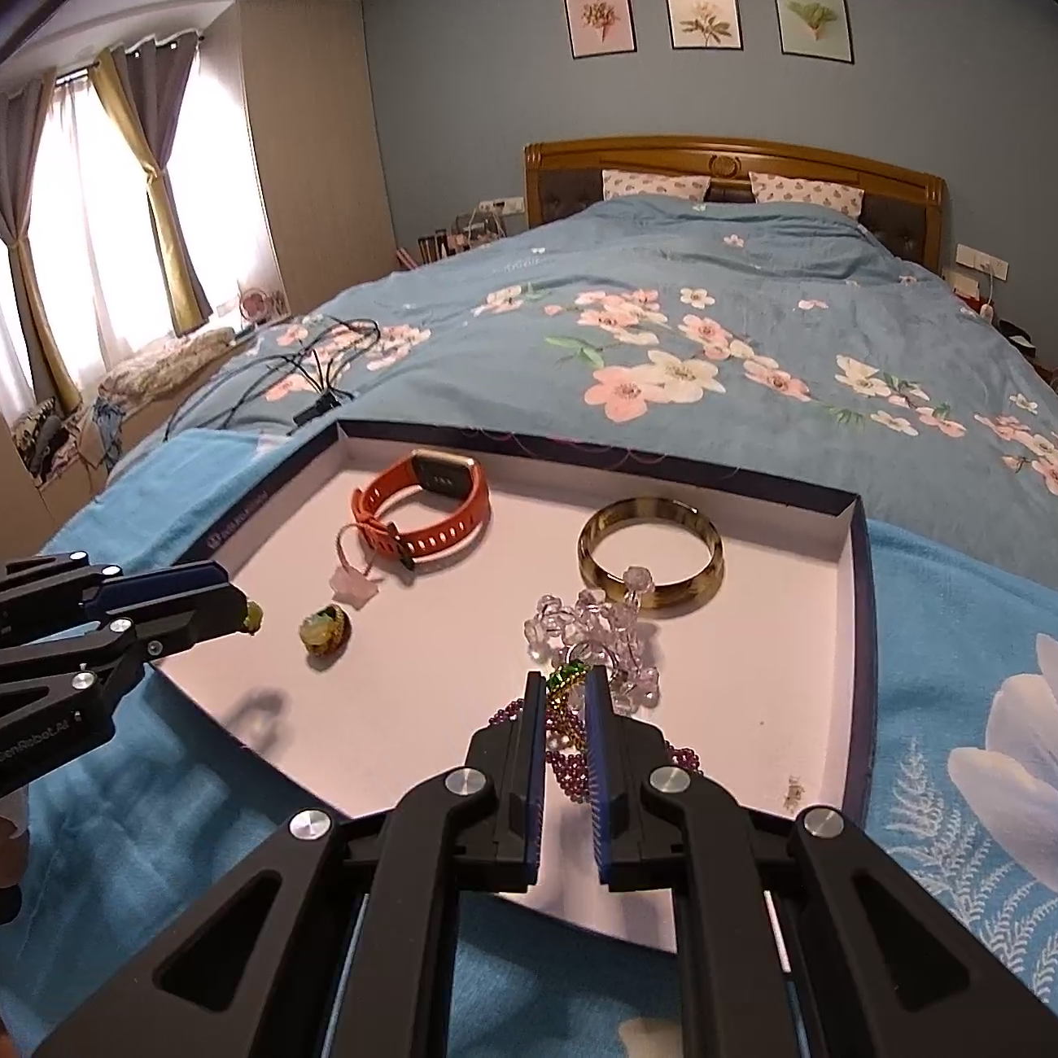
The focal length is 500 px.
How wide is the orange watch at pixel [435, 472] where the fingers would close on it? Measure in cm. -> 6.5
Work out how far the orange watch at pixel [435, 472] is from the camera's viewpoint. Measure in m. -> 0.247
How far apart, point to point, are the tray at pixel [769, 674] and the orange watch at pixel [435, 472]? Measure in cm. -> 18.3
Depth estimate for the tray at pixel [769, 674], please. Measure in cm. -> 16.7
